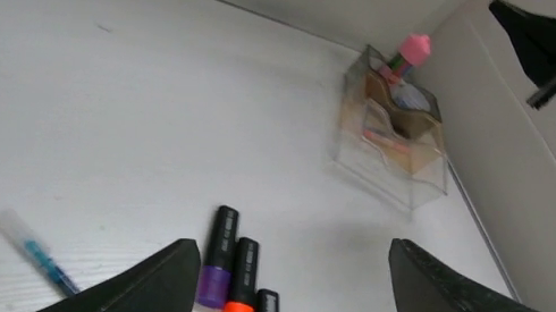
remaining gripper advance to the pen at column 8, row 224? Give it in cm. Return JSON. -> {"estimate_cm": 11.0}
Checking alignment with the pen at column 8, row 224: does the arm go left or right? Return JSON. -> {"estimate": "left"}
